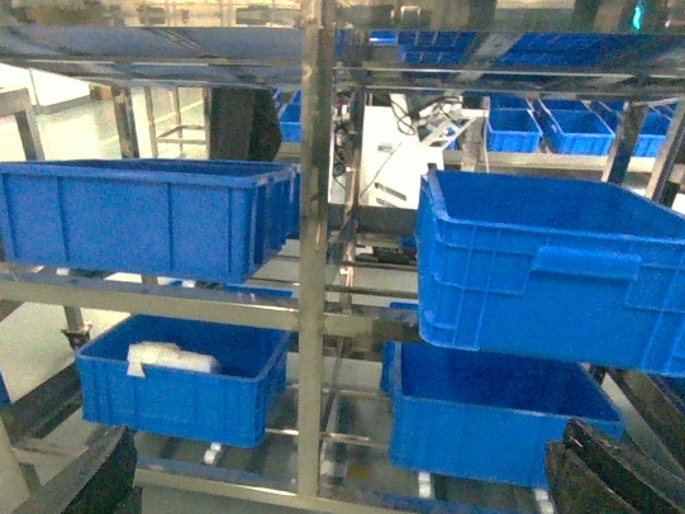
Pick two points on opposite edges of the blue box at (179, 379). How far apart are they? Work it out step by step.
Real span ≈ 44.8 cm
Opposite edges: (77, 367), (279, 391)
Span in the image = sqrt((279 - 77)^2 + (391 - 367)^2) = 203 px
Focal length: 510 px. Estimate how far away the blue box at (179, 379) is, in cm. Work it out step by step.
Distance = focal length * real span / span in the image = 510 * 44.8 / 203 = 112.6 cm
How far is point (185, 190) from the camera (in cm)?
81.0
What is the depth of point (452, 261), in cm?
60.3
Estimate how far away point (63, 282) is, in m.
0.867
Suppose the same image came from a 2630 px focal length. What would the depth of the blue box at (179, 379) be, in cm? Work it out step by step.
Distance = focal length * real span / span in the image = 2630 * 44.8 / 203 = 580.4 cm
